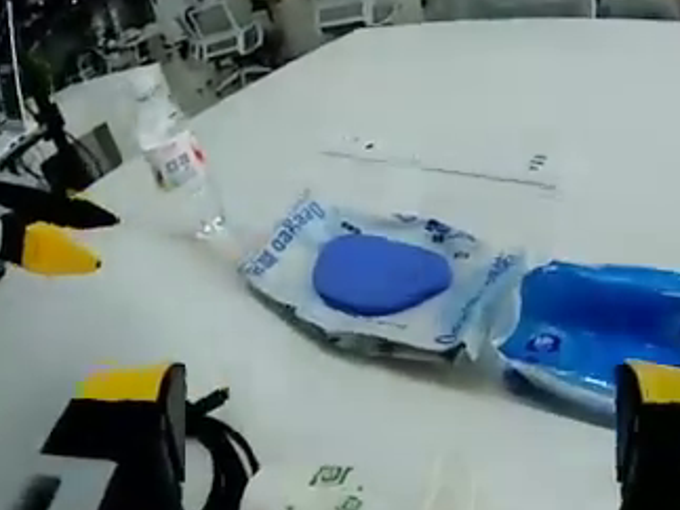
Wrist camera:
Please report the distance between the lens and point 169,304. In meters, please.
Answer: 0.403 meters.
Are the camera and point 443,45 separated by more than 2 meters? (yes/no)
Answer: No.
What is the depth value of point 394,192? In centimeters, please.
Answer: 43.5 centimeters.
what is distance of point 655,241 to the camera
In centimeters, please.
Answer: 27.7 centimeters.
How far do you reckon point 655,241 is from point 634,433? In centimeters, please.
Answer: 28.0 centimeters.
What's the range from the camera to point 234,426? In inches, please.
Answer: 11.1 inches.
